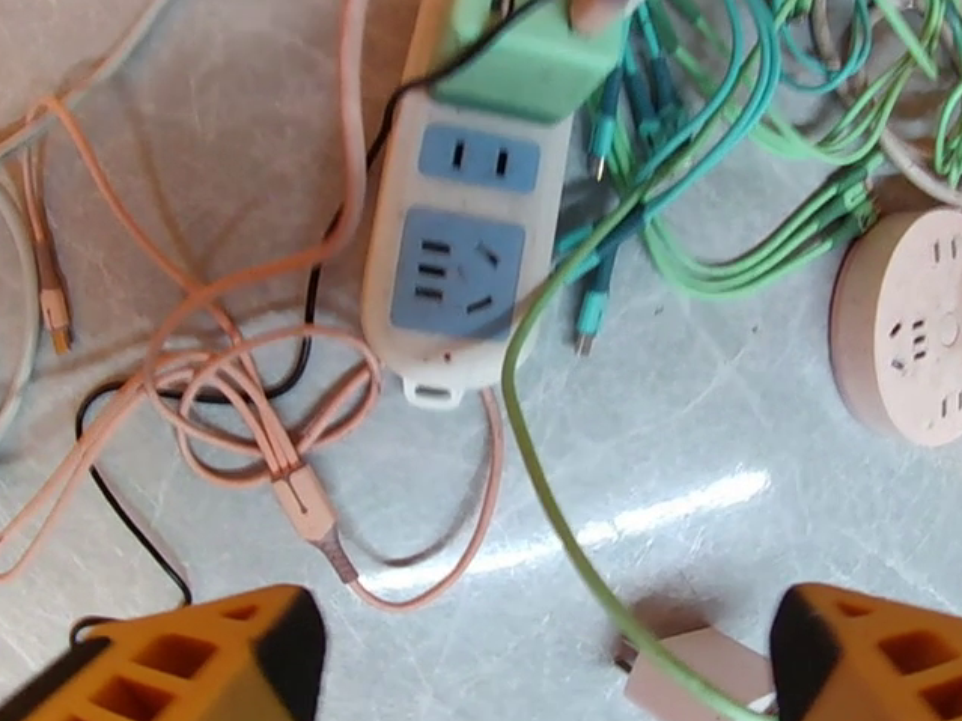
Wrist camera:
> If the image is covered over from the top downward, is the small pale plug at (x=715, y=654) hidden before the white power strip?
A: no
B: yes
A
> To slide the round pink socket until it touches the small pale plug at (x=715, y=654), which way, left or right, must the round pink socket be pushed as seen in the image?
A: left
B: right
A
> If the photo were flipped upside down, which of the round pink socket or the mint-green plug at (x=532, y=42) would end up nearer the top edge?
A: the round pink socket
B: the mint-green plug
A
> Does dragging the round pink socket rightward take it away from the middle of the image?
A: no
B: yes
B
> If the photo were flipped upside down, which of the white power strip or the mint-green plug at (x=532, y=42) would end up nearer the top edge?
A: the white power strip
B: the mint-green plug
A
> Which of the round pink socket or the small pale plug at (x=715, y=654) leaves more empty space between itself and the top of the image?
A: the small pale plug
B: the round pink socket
A
